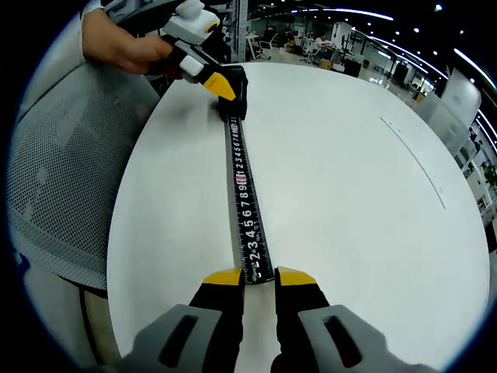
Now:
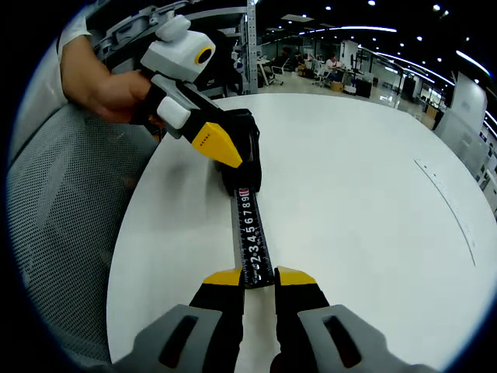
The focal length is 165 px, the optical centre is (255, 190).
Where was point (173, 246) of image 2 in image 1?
[180, 154]
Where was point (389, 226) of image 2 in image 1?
[349, 150]
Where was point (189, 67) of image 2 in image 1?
[201, 36]
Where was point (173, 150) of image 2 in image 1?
[176, 98]
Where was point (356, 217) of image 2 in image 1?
[319, 139]
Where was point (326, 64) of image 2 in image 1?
[316, 42]
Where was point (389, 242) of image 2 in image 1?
[349, 159]
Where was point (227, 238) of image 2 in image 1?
[222, 145]
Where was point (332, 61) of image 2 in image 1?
[322, 39]
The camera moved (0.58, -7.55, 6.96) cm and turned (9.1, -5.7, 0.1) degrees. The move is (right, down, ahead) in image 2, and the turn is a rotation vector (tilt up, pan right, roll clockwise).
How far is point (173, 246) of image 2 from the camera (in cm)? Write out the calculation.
Match in image 1: (180, 154)
Lens distortion: too large to triangulate
Depth ≈ 15.5 cm
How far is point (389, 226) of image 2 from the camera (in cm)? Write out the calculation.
Match in image 1: (349, 150)
Lens distortion: too large to triangulate
Depth ≈ 15.4 cm
